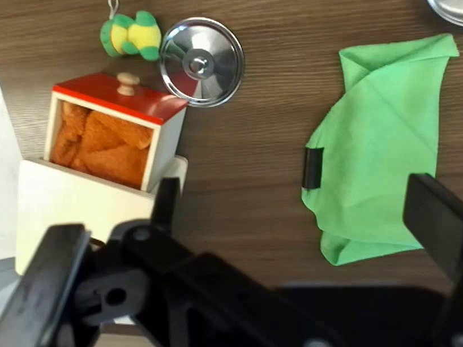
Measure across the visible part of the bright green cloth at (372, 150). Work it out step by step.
True size ≈ 24.6 cm
Edges: (351, 262), (393, 43)
Apparent size = √((393 − 351)² + (262 − 43)²) = 223 px
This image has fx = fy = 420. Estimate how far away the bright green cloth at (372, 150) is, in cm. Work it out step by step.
Depth = focal length × true size / apparent size = 420 × 24.6 / 223 = 46.3 cm
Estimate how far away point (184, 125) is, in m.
0.490
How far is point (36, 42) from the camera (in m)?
0.502
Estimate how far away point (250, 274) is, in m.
0.543
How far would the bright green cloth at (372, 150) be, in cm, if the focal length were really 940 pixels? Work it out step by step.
Depth = focal length × true size / apparent size = 940 × 24.6 / 223 = 103.7 cm
